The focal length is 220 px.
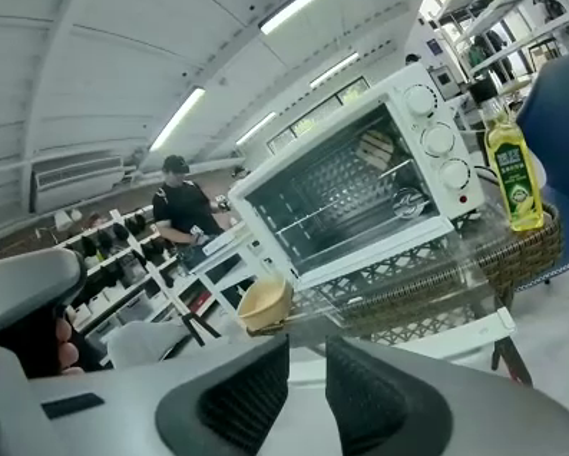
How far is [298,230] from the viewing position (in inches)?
22.15

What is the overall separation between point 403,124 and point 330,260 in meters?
0.299

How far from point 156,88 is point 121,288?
2472 mm

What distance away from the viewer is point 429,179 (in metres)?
0.296

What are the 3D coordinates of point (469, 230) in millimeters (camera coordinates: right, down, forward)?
(315, 4, 294)

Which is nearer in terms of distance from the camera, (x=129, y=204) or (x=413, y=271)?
(x=413, y=271)

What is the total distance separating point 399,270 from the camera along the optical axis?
0.340 metres

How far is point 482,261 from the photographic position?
0.706 ft

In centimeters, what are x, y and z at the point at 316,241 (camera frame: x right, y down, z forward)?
(8.9, 3.9, 60.5)

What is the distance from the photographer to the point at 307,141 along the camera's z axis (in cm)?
34.4

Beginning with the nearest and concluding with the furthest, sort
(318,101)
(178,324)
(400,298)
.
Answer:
(400,298), (178,324), (318,101)

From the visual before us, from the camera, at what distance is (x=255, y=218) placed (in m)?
0.450

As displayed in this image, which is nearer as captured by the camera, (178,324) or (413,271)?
(413,271)

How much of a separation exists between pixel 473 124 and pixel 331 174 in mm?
3536

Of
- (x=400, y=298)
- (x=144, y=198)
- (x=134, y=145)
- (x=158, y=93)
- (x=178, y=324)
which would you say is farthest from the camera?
(x=144, y=198)

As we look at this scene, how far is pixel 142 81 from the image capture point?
6.636 feet

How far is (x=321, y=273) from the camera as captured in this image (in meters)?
0.438

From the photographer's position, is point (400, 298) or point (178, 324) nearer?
point (400, 298)

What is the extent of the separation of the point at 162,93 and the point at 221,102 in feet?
4.342

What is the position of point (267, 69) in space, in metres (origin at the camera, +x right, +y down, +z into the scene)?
(-0.355, -2.812, 3.345)

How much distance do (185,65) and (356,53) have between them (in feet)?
10.665

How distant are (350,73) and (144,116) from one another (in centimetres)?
411.1

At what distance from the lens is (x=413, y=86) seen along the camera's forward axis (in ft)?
0.806
